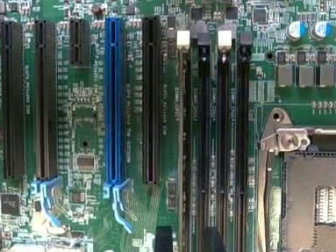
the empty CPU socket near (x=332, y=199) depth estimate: 18.8 centimetres
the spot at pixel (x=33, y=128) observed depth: 20.2 centimetres
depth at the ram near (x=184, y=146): 18.8 centimetres
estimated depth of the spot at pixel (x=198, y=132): 19.0 centimetres
